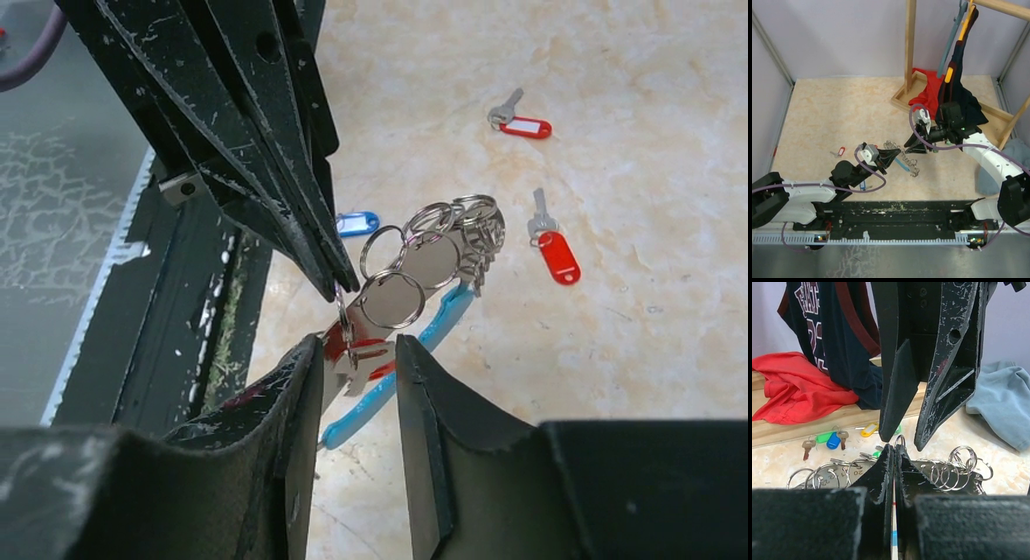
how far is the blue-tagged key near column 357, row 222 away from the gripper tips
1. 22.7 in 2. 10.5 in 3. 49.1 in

2

